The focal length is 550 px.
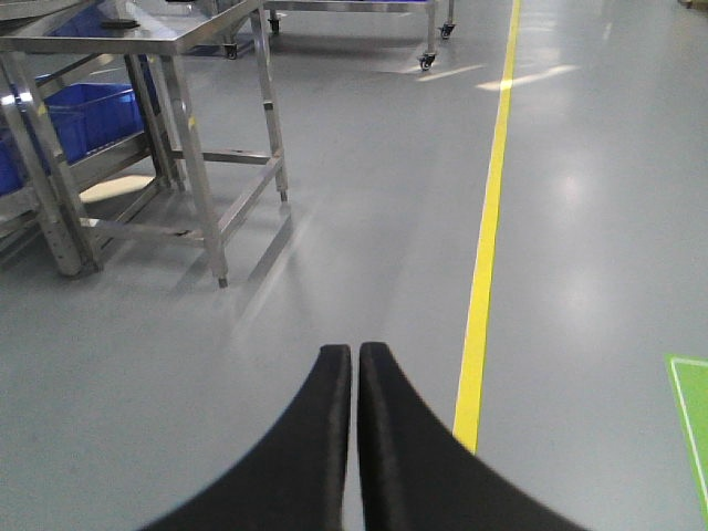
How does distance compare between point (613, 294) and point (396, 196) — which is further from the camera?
point (396, 196)

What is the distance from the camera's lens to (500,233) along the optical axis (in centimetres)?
193.3

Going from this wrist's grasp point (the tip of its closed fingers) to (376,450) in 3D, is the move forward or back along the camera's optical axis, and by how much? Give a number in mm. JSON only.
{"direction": "back", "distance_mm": 33}

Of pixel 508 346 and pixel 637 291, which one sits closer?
pixel 508 346

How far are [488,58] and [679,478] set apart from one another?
2.99 meters

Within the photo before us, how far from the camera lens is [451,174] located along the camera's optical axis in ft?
7.60

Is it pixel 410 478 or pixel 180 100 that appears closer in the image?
pixel 410 478

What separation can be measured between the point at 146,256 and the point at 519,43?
3.04 metres

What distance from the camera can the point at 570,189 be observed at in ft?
7.11

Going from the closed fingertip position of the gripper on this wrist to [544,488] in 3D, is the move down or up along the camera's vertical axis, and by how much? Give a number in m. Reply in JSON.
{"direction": "down", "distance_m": 0.475}

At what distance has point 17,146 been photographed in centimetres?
156.7

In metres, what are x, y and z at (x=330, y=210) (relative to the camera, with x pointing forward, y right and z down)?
(2.116, -0.092, -0.142)

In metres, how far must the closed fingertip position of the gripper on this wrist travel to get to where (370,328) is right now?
1.46

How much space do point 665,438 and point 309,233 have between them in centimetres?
123.5

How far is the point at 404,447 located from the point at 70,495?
4.496 feet

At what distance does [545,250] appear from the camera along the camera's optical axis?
1.84m

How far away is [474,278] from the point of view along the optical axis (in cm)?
173.7

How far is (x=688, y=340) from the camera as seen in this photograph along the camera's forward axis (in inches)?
58.58

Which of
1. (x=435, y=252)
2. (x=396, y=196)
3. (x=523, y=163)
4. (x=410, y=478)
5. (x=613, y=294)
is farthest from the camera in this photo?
(x=523, y=163)

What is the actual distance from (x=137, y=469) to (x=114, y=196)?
1358 millimetres

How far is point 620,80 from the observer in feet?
10.36

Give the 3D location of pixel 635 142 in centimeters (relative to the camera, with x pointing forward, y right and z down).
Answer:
(249.6, 127.2, -47.7)

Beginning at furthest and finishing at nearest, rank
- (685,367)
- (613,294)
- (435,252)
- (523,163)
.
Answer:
(523,163)
(435,252)
(613,294)
(685,367)

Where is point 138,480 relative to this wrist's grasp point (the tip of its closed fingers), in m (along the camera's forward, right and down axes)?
(1.092, -0.473, 0.483)

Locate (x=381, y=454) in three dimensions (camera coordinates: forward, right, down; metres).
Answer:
(0.081, 0.004, 0.030)

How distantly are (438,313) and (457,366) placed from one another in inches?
8.31

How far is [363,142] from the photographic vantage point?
8.612 ft
